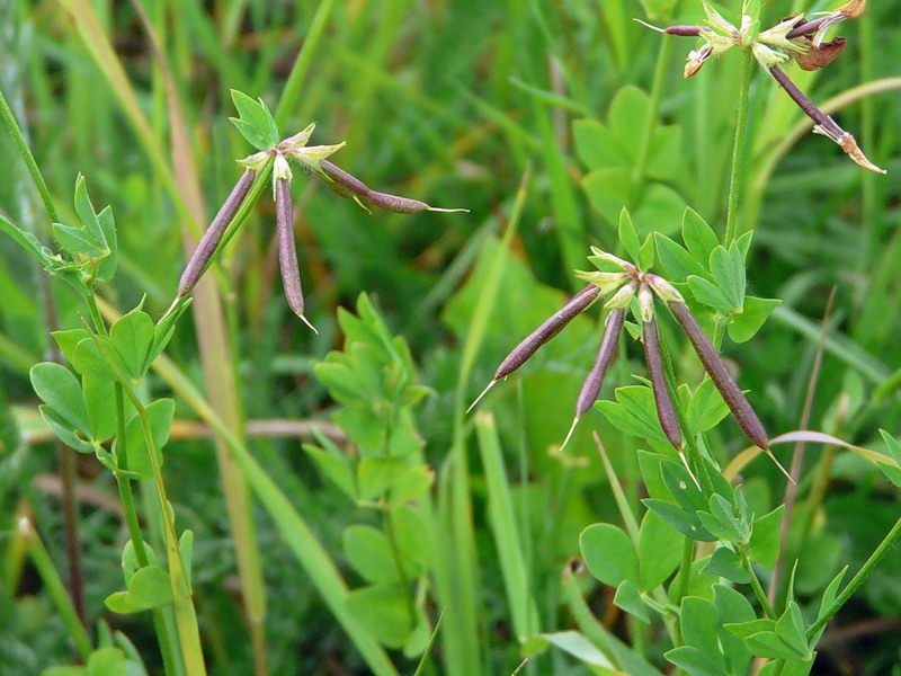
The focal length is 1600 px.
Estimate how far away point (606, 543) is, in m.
0.266
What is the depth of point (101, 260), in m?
0.239
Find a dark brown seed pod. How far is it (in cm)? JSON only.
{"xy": [288, 249], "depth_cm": 22.0}
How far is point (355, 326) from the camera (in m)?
0.303
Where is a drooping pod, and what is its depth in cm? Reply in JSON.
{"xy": [658, 372], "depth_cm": 21.6}
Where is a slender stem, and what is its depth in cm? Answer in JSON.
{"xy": [738, 150], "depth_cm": 22.9}
